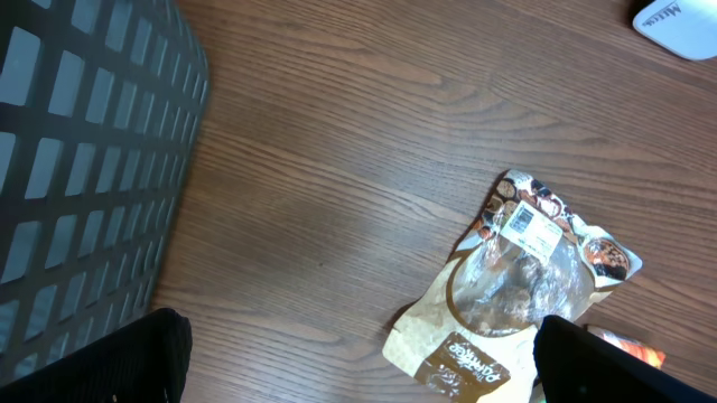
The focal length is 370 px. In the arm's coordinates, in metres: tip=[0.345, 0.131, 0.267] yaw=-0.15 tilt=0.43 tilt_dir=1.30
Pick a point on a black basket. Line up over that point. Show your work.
Black basket: pixel (91, 168)
Where the gripper would land: (343, 227)
Offset right in the image ≈ -0.136 m
Offset up in the image ≈ 0.047 m
Image right, in the arm's axes = (cos(yaw), sin(yaw)) = (cos(-0.15), sin(-0.15)) = (0.989, -0.149)
Image up, in the arm's axes = (-sin(yaw), cos(yaw)) = (0.149, 0.989)
Move = offset right · image right + offset up · image up = -0.136 · (0.989, -0.149) + 0.047 · (0.149, 0.989) = (-0.128, 0.067) m
New position = tip + move = (0.345, 0.131) + (-0.128, 0.067) = (0.217, 0.198) m
Length of the move = √((-0.128)² + 0.067²) = 0.144 m
Already lined up (within 0.02 m)? 0.144 ≥ 0.02, so no
